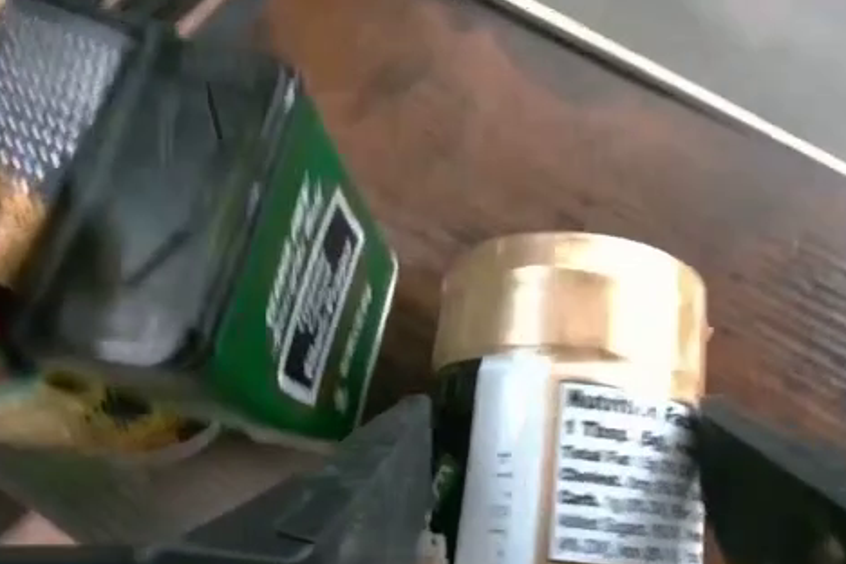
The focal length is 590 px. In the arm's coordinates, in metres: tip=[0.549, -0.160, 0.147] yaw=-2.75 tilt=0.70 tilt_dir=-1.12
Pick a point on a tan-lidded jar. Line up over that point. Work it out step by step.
Tan-lidded jar: at (570, 449)
Spot straight below the gripper: (566, 422)
Offset right in the image ≈ 0.000 m
Offset up in the image ≈ -0.008 m
Image right, in the arm's axes = (cos(yaw), sin(yaw)) = (cos(-2.75), sin(-2.75)) = (-0.924, -0.382)
Image up, in the arm's axes = (-sin(yaw), cos(yaw)) = (0.382, -0.924)
Move = offset right · image right + offset up · image up = 0.000 · (-0.924, -0.382) + (-0.008) · (0.382, -0.924) = (-0.003, 0.007) m
Goal = tip + move = (0.549, -0.160) + (-0.003, 0.007) = (0.546, -0.153) m
Length of the move = √((-0.003)² + 0.007²) = 0.008 m
Lined up already (within 0.02 m)? 0.008 < 0.02, so yes
